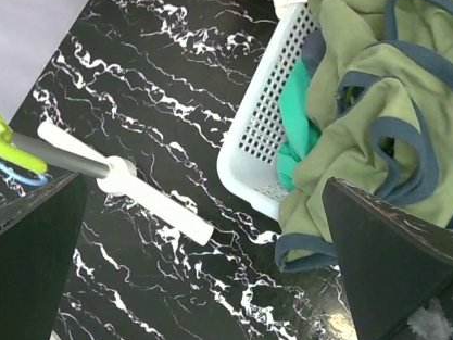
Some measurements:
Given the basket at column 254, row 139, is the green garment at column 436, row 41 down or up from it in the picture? up
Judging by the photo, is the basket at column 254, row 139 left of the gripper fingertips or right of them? right
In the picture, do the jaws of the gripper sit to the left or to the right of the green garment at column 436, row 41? left
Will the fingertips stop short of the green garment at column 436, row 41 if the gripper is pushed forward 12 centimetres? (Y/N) Y
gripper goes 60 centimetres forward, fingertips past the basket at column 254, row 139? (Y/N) Y
